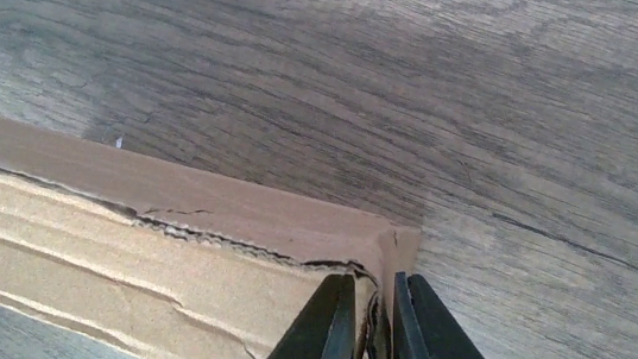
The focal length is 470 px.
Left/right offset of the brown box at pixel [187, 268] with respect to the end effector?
2.0 in left, roughly.
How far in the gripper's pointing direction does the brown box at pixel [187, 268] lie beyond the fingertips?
Around 1.0 in forward.
